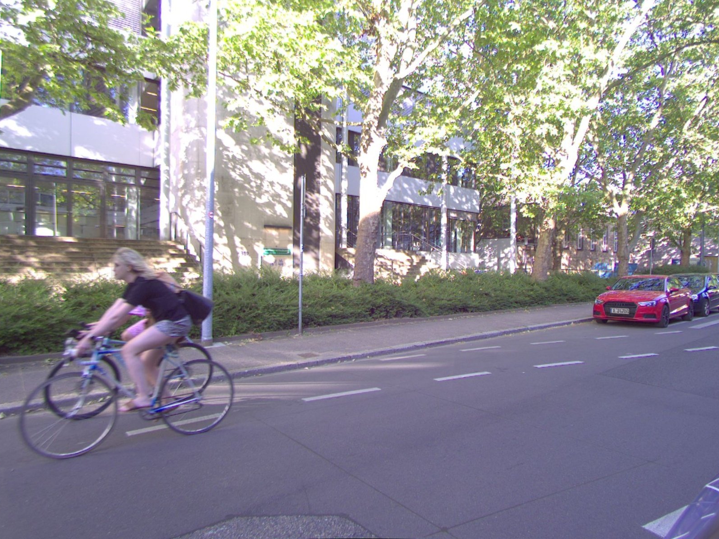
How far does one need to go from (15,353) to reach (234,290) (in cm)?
413

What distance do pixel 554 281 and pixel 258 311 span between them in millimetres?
12453

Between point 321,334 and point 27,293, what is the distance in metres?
5.12

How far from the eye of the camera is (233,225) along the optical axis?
16881 millimetres

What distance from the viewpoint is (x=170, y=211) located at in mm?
17596

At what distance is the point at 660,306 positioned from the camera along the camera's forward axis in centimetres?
1190

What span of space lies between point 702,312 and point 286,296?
48.6 feet

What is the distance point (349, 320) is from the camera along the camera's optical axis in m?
10.3

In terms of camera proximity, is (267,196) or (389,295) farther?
(267,196)

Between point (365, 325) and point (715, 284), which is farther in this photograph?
point (715, 284)

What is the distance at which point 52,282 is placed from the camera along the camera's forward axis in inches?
317

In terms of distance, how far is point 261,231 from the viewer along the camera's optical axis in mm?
17655

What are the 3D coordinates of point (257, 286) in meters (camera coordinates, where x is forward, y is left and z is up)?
(10.05, 2.29, -0.38)

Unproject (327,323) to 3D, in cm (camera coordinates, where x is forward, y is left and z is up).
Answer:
(999, 72, -117)

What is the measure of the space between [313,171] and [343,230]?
3427 mm

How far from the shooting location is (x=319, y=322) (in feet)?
32.7

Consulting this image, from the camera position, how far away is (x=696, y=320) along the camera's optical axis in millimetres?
13293

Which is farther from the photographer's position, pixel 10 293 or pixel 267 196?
pixel 267 196

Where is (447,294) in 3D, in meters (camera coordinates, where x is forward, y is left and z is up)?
(12.85, -2.54, -0.69)

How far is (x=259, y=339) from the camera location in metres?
8.51

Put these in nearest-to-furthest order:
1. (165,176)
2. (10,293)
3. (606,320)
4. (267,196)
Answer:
(10,293) < (606,320) < (165,176) < (267,196)

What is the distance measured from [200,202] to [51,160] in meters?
10.4

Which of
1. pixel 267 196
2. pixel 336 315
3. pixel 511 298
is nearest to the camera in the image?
pixel 336 315
